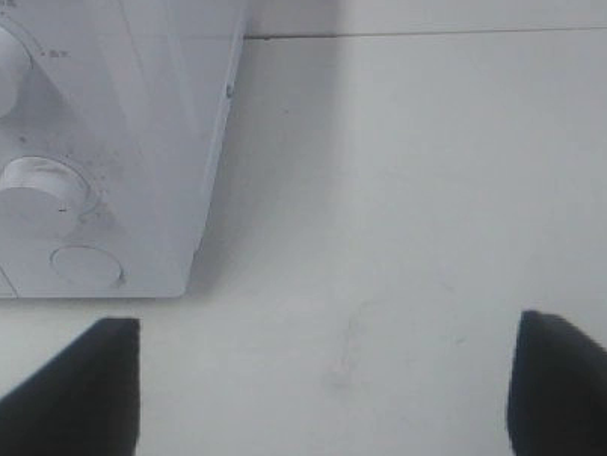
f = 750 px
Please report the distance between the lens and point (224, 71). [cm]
49

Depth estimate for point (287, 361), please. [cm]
40

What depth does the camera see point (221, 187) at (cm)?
48

